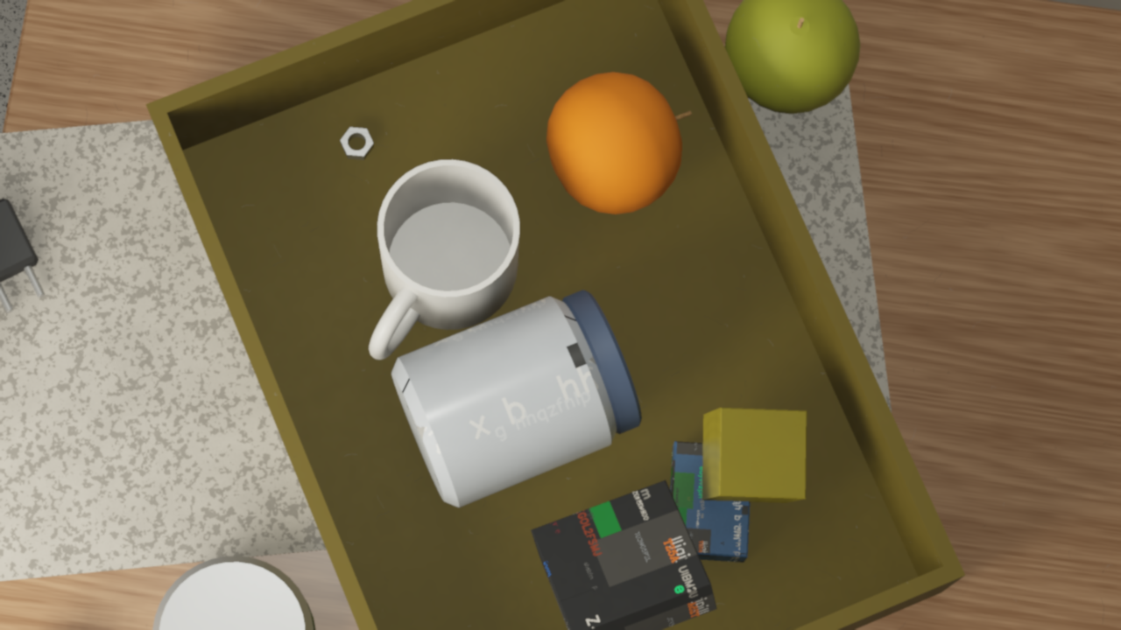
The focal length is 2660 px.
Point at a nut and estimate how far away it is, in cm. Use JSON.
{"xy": [356, 134], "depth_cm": 149.4}
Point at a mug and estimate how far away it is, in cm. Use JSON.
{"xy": [445, 250], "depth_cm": 148.2}
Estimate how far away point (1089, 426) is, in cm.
147.8
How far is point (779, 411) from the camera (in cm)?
140.0
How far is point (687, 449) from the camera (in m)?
1.44
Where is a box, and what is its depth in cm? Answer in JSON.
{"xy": [625, 564], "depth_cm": 138.6}
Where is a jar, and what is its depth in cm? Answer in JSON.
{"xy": [517, 396], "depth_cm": 138.1}
